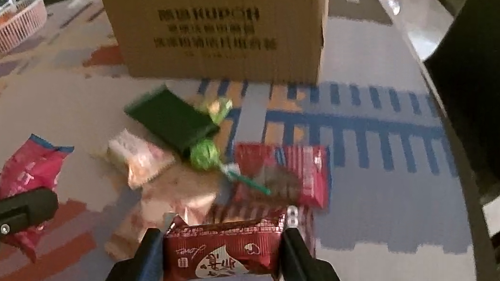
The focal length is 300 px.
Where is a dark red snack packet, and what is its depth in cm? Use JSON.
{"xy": [295, 172], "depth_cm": 22.1}
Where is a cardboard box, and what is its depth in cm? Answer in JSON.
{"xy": [227, 2], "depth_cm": 24.5}
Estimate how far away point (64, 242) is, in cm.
22.2
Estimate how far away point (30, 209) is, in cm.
12.3
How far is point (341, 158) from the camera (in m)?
0.242
